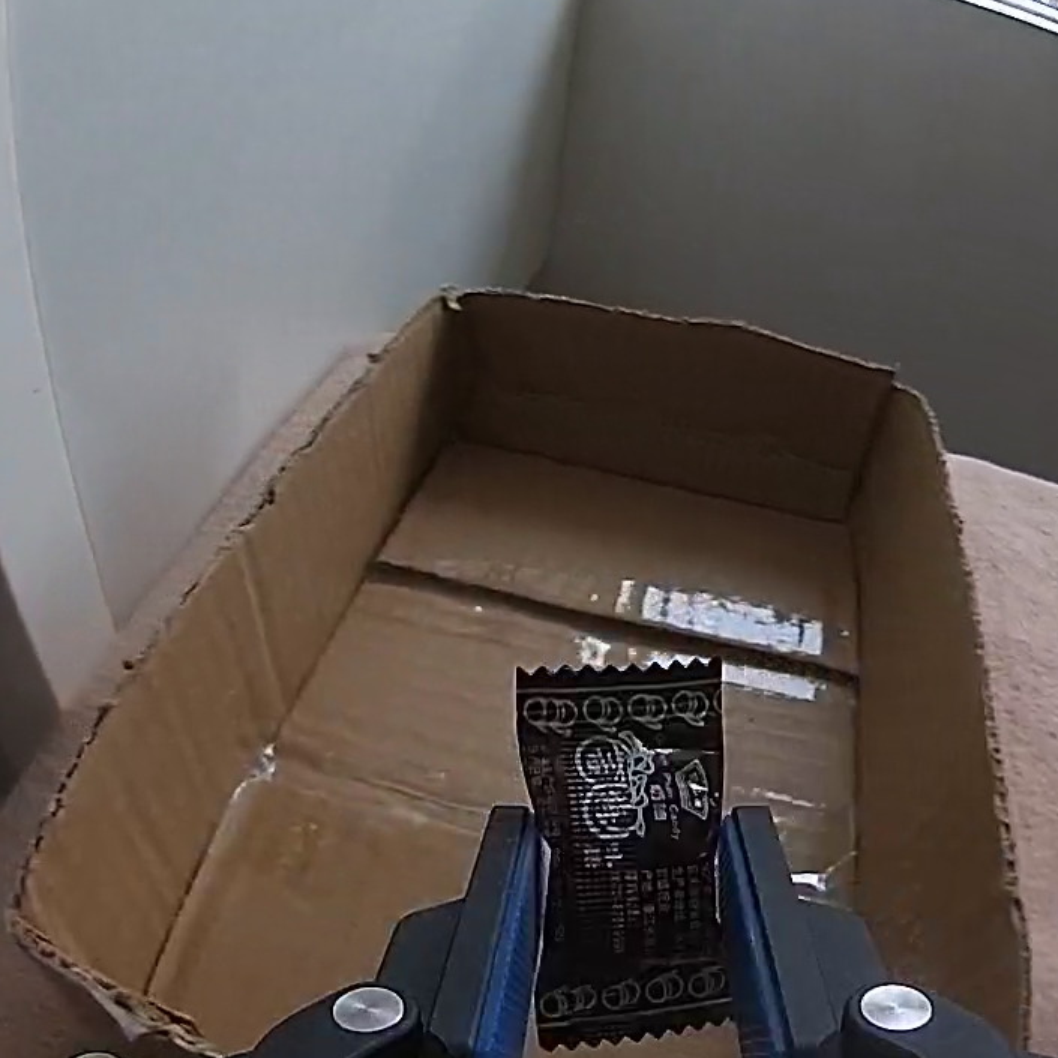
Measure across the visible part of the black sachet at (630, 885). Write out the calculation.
True span ≈ 5.0 cm
Edge pixels: (618, 666), (639, 1038)
Span in pixels = sqrt((639 - 618)^2 + (1038 - 666)^2) = 373 px
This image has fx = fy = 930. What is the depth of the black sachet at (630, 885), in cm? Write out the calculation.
Distance from the camera = focal length * true span / span in pixels = 930 * 5.0 / 373 = 12.5 cm
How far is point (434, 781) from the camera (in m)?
0.23
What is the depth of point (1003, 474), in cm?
39.3
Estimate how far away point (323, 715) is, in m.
0.24
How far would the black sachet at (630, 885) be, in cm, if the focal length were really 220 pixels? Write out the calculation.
Distance from the camera = focal length * true span / span in pixels = 220 * 5.0 / 373 = 2.9 cm
